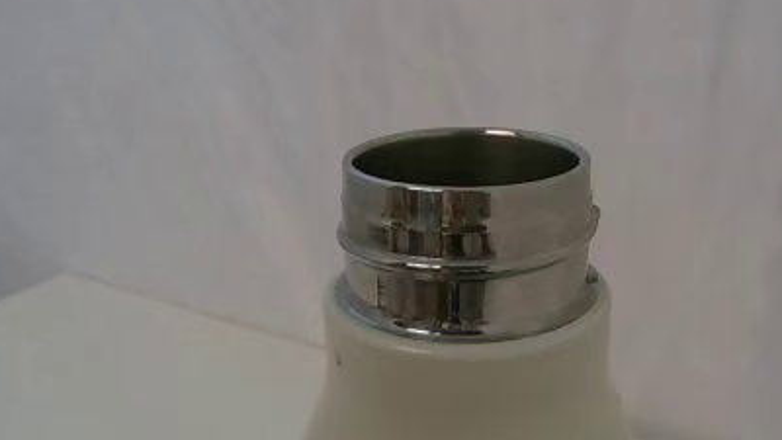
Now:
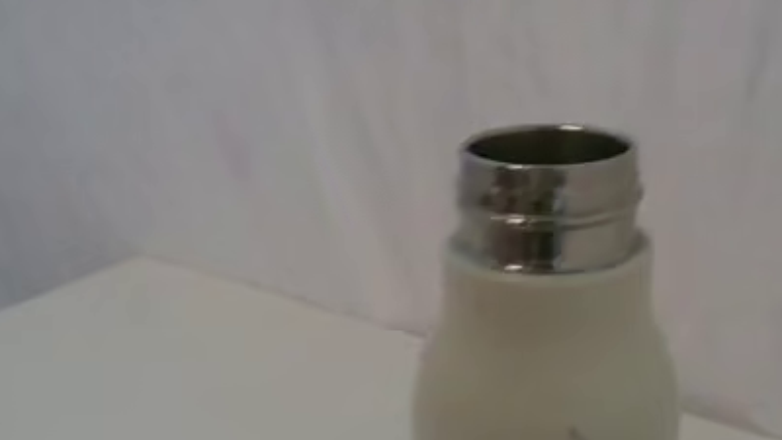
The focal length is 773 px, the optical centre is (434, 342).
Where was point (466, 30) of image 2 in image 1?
[384, 19]
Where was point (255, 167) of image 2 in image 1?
[169, 177]
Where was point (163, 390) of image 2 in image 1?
[68, 434]
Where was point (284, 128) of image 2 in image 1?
[196, 134]
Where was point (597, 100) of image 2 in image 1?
[536, 97]
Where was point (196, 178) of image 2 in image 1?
[109, 191]
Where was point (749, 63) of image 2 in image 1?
[708, 51]
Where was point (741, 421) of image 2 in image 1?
out of view
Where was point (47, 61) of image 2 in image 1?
out of view
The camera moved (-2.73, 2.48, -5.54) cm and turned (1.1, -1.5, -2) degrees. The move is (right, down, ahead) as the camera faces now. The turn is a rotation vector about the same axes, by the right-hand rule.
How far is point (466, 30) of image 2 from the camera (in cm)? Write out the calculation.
In image 1: (384, 19)
Lens distortion: small
With the camera's turn undone = (384, 19) rotated by (-1.1, 1.5, 2) degrees = (416, 35)
Disparity in x = 416 − 466 = -50 px
Pixels from centre = 416 − 434 = -18 px
Depth = (focal length × move right − pixels from centre × move ahead) / disparity = (773 × (-2.73) − (-18) × (-5.54)) / (-50) = (-2110.29 − 99.72) / (-50) = -2210.01 / (-50) = 44.2 cm
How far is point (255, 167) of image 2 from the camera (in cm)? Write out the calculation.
In image 1: (169, 177)
Lens distortion: small
With the camera's turn undone = (169, 177) rotated by (-1.1, 1.5, 2) degrees = (198, 185)
Disparity in x = 198 − 255 = -57 px
Pixels from centre = 198 − 434 = -236 px
Depth = (focal length × move right − pixels from centre × move ahead) / disparity = (773 × (-2.73) − (-236) × (-5.54)) / (-57) = (-2110.29 − 1307.44) / (-57) = -3417.73 / (-57) = 60.0 cm
